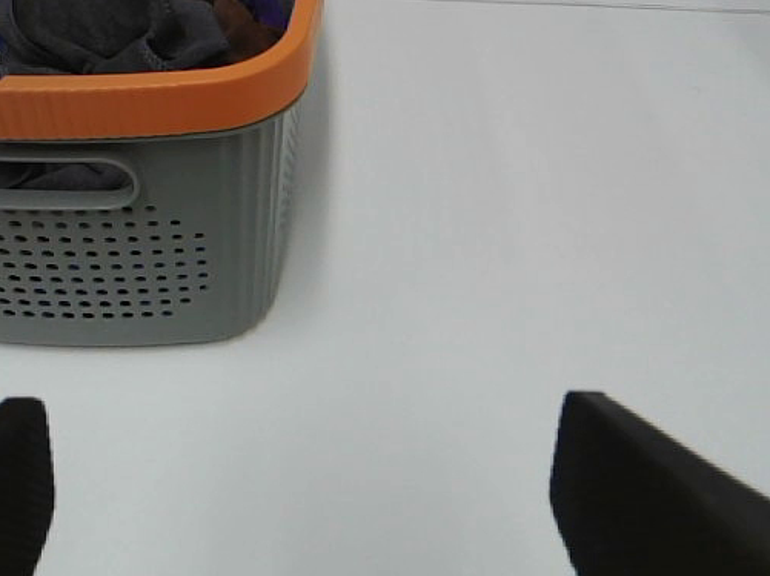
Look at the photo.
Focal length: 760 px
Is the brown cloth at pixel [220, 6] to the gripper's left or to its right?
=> left
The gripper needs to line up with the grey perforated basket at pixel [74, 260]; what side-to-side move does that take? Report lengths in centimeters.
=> left 10.5
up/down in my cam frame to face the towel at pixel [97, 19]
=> up
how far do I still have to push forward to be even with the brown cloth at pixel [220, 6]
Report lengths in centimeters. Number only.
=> 44.1
